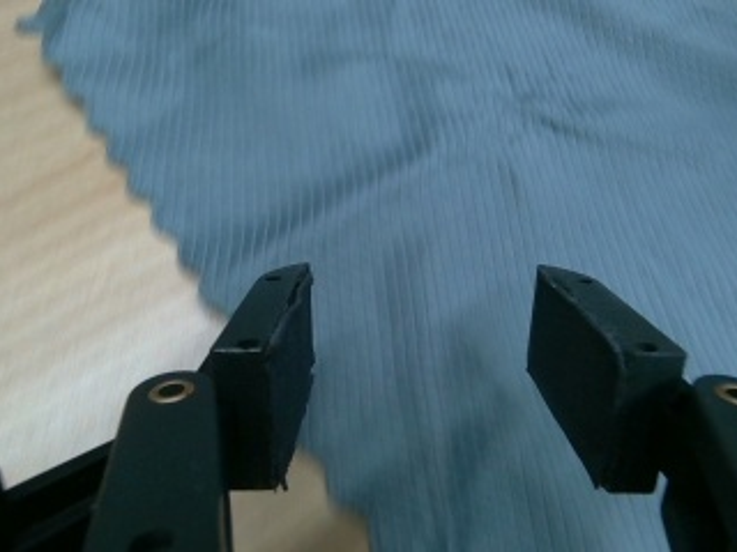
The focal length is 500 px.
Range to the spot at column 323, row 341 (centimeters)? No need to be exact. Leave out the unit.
12
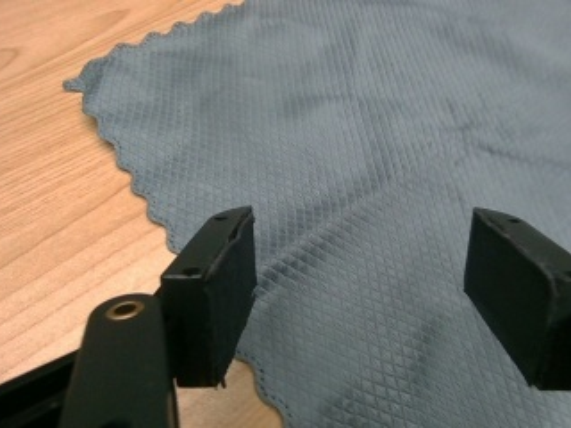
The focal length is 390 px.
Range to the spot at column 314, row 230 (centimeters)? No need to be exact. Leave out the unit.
13
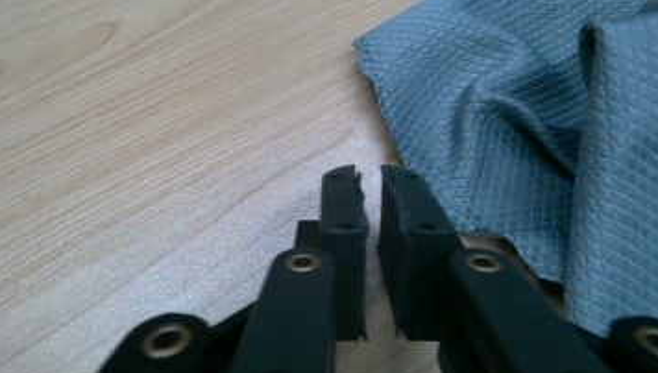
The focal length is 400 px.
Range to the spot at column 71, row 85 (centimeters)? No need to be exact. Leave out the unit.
14
